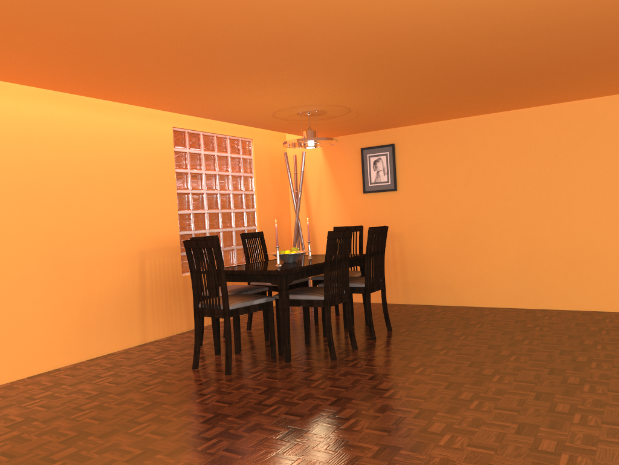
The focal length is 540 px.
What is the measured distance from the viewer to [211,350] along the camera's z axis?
377cm

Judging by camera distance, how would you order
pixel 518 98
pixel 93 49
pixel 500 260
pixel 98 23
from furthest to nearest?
pixel 500 260, pixel 518 98, pixel 93 49, pixel 98 23

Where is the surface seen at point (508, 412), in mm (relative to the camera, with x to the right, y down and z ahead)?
(860, 777, 2323)

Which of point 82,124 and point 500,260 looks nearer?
point 82,124

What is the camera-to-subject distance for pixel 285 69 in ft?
9.74

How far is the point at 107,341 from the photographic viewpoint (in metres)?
3.85

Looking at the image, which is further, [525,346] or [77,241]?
[77,241]

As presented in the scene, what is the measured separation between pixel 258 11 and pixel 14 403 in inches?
92.6

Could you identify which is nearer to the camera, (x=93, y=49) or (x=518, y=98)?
(x=93, y=49)

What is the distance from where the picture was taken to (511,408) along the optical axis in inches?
92.9

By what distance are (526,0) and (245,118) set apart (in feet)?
8.29

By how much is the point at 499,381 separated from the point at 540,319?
5.42ft

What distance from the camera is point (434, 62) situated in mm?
2999

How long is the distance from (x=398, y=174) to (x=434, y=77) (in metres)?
1.91

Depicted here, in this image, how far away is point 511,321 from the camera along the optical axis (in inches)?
163

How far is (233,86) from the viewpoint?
326 cm

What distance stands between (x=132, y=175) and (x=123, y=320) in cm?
109

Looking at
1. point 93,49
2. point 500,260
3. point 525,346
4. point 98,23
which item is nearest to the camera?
point 98,23

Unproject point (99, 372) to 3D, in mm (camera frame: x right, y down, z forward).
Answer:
(-1323, 878, 3377)

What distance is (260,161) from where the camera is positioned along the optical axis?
215 inches

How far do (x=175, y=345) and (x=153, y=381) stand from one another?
35.8 inches

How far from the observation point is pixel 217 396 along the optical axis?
2756mm

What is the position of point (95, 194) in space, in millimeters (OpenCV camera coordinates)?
(-1521, -273, 3816)
